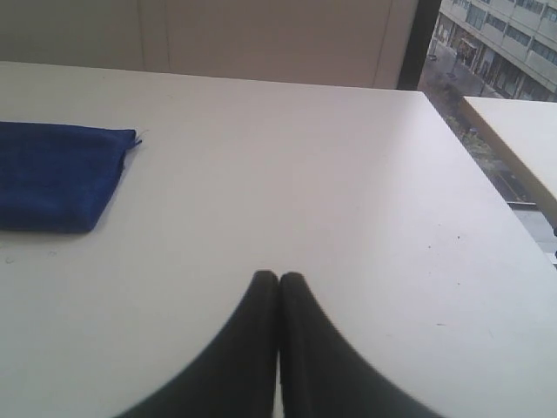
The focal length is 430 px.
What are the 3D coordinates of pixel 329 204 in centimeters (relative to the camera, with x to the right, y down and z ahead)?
(5.3, 1.5, 43.6)

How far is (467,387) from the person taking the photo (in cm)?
28.0

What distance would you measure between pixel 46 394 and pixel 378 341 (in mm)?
214

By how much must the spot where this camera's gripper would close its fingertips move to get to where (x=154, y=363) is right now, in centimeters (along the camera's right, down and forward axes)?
(-7.9, 8.0, 15.9)

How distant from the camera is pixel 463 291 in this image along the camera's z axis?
350mm

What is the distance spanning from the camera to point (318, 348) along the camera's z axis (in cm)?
7.9

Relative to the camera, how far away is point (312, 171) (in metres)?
0.487

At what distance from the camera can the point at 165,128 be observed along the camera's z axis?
0.547 metres

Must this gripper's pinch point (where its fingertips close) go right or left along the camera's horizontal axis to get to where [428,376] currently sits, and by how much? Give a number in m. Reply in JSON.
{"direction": "right", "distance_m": 0.100}

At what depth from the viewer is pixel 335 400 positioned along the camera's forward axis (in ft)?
0.205

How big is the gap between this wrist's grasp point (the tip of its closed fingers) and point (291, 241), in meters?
0.266

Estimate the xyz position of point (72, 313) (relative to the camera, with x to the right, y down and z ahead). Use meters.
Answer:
(-0.145, 0.088, 0.307)

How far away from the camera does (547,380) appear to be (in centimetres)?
28.8

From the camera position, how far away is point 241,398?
0.063m

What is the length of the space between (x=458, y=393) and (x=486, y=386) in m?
0.021

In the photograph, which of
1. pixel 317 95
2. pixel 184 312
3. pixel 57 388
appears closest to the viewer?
pixel 57 388

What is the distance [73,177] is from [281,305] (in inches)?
15.00

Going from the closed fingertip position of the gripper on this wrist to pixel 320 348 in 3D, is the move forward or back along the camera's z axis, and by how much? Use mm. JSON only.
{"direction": "back", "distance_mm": 41}

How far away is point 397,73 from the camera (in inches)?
37.09

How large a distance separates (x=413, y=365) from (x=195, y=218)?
22.3 centimetres

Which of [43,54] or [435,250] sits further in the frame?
[43,54]

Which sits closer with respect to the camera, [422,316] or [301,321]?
[301,321]

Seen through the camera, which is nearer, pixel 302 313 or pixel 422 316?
pixel 302 313

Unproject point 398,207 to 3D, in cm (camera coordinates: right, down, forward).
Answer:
(12.3, 1.8, 43.9)

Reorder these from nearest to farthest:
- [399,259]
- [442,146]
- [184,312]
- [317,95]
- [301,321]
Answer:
[301,321]
[184,312]
[399,259]
[442,146]
[317,95]

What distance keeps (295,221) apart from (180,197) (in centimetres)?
11.8

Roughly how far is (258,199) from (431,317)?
0.633 feet
